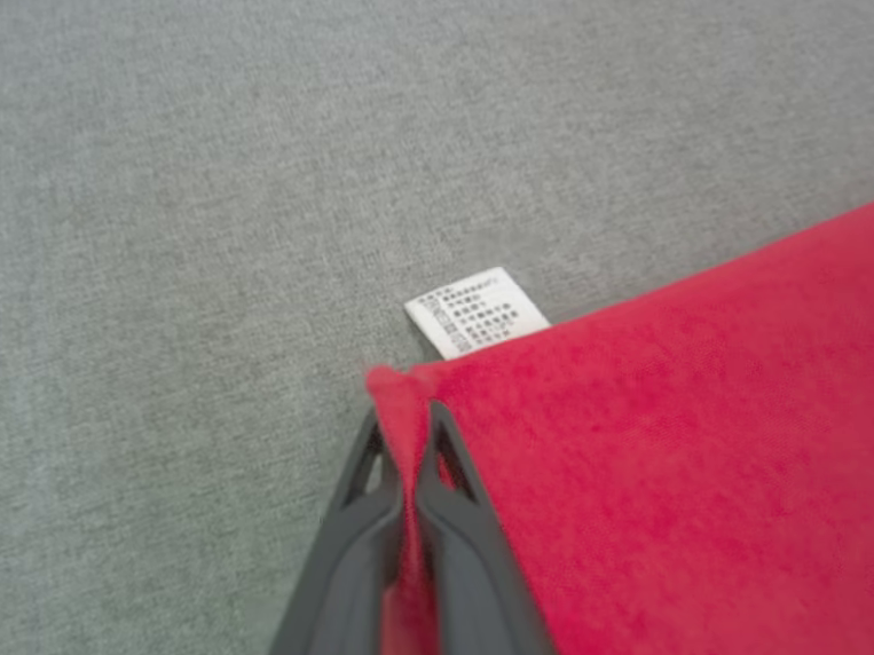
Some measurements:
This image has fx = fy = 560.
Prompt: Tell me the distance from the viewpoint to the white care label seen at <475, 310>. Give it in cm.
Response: From the viewpoint of this photo, the white care label seen at <475, 310> is 13.0cm away.

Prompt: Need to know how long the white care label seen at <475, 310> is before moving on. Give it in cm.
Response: Measured end to end, the white care label seen at <475, 310> is approximately 2.7cm.

